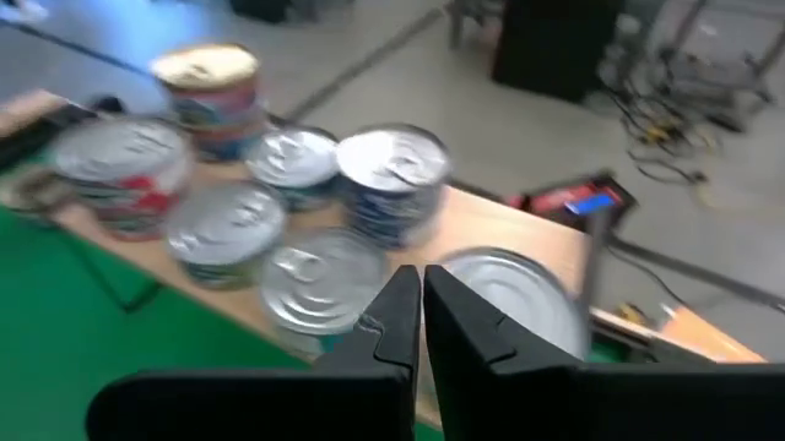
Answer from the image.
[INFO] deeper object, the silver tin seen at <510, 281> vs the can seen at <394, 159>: The can.
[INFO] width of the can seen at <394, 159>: 7.3 cm.
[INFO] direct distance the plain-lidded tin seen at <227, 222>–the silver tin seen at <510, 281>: 19.5 cm.
